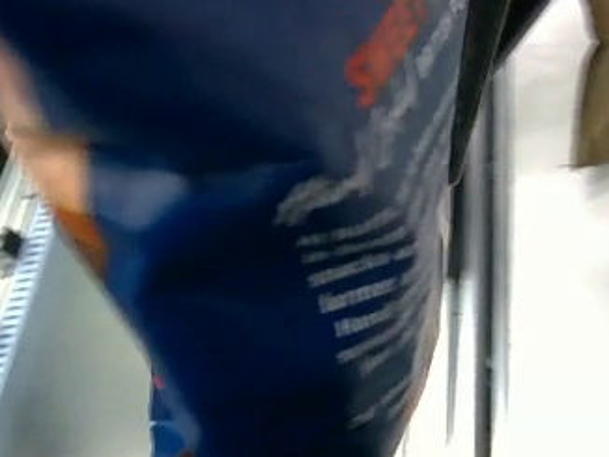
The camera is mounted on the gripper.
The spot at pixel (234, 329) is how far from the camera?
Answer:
0.063m
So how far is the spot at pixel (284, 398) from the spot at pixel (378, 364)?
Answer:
0.012m
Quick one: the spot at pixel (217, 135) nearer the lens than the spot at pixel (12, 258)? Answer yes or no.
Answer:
yes
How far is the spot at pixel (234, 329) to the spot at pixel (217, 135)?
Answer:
0.018m
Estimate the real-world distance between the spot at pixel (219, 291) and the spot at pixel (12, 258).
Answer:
0.783m
